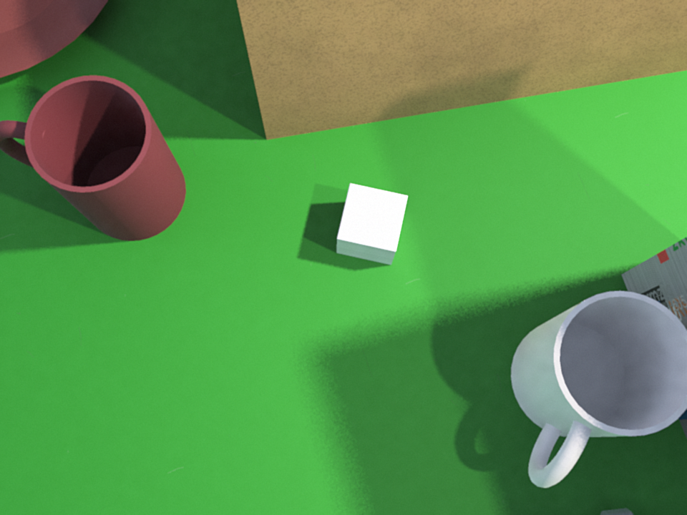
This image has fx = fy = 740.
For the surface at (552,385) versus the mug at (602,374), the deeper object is the mug at (602,374).
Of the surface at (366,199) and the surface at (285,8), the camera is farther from the surface at (366,199).
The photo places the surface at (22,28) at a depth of 519mm.
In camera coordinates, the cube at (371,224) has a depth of 456mm.
